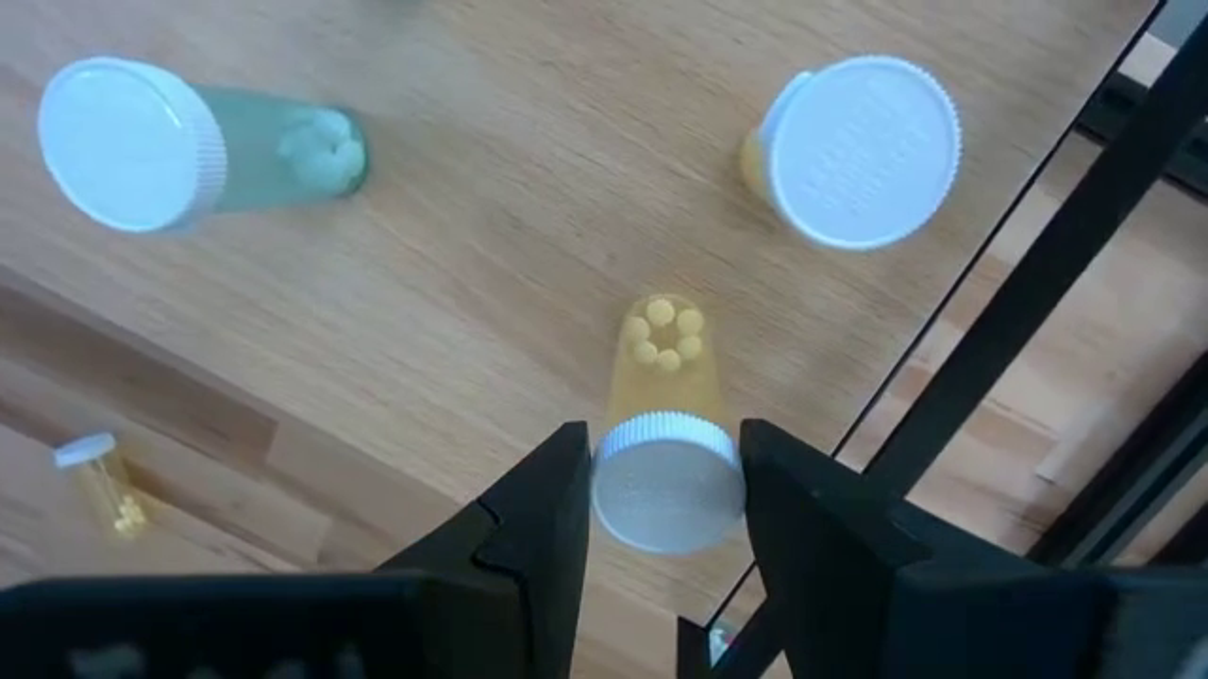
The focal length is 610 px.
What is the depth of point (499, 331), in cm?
16.1
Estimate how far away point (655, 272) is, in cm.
15.5
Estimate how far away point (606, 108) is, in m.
0.15
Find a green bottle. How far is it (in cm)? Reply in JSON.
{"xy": [123, 117], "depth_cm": 9.0}
